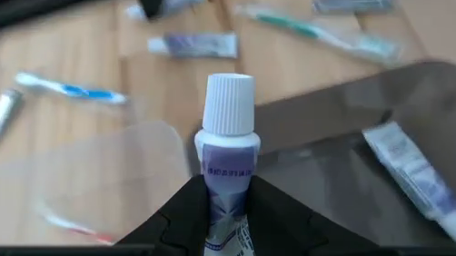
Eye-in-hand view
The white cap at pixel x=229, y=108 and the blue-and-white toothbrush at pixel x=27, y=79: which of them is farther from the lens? That would be the blue-and-white toothbrush.
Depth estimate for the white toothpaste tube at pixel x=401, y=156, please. I'd estimate 9.1 inches.
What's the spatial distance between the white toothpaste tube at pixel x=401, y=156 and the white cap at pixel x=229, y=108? About 8.2 inches, straight-line.
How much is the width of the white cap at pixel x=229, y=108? Around 0.6 inches, I'd say.
